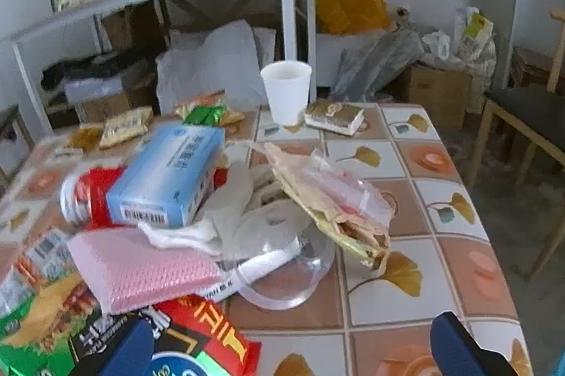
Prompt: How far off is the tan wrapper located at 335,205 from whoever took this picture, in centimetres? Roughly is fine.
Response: 23

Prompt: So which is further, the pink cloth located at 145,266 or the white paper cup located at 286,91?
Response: white paper cup

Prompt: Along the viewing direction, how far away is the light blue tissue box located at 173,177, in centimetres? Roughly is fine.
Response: 27

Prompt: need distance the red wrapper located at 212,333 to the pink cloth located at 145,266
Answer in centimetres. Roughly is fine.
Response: 6

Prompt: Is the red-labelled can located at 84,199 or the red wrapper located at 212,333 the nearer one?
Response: red wrapper

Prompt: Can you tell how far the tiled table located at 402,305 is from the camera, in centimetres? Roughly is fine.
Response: 26

